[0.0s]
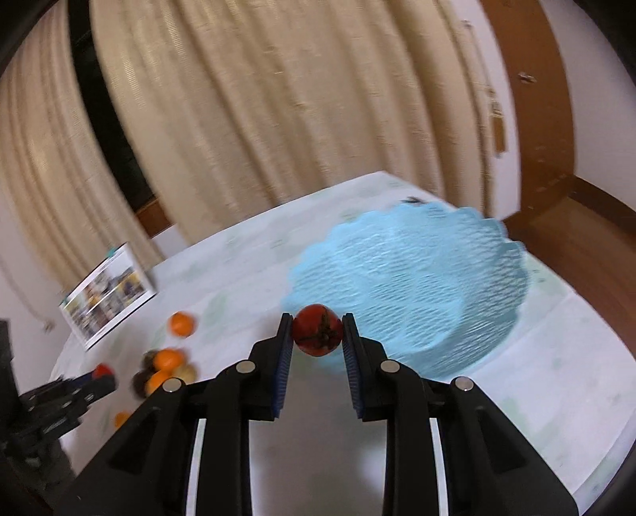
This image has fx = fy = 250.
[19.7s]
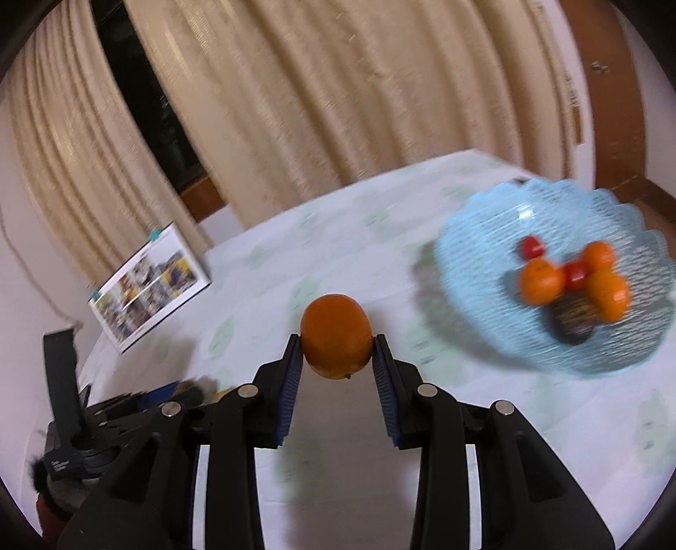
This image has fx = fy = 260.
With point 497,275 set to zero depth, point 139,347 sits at eight inches.
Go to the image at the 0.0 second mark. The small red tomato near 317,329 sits four inches from the camera.
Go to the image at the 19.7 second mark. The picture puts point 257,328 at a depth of twelve inches.
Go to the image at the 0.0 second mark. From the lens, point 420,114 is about twenty-five inches away.
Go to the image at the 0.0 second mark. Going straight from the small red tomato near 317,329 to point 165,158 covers thirty inches.
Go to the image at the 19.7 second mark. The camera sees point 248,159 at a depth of twenty-five inches.
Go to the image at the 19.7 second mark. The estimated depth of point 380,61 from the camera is eighteen inches.
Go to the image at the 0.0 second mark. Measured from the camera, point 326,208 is nineteen inches away.
